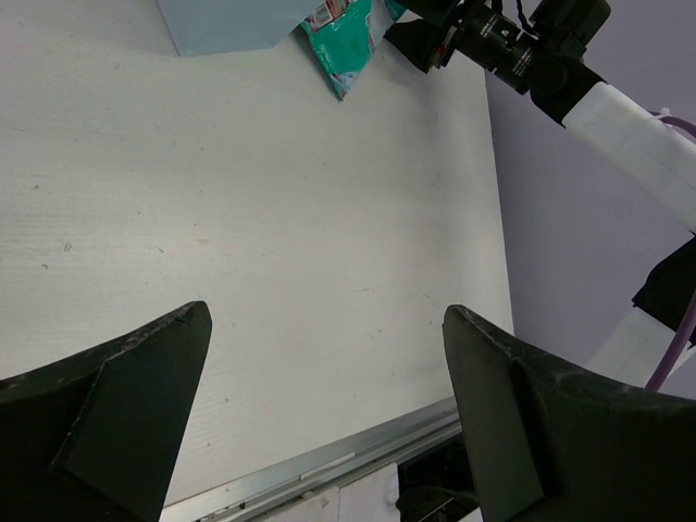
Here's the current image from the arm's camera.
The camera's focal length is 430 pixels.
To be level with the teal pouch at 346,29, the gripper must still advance 0.419 m.
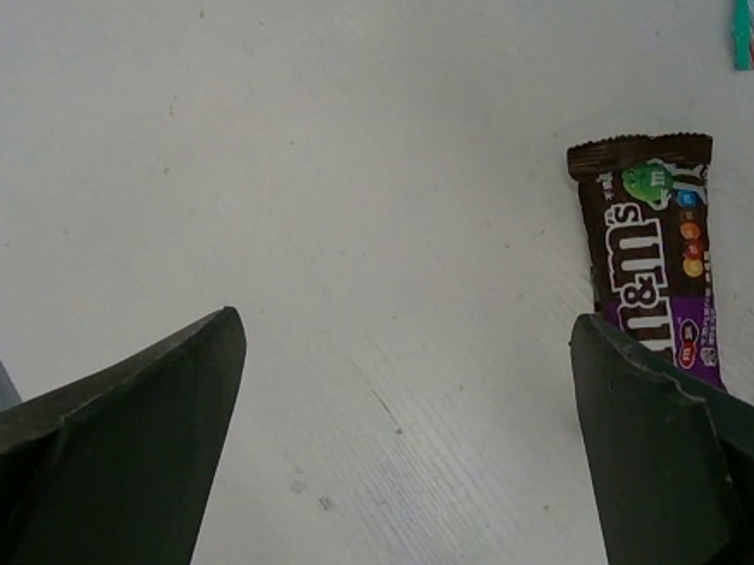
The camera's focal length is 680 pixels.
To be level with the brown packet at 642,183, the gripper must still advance 0.125 m.
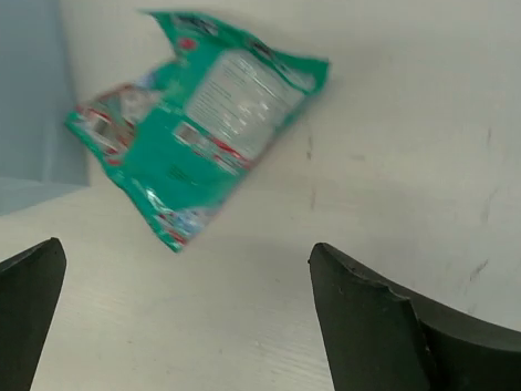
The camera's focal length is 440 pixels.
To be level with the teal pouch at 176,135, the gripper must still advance 0.133 m.
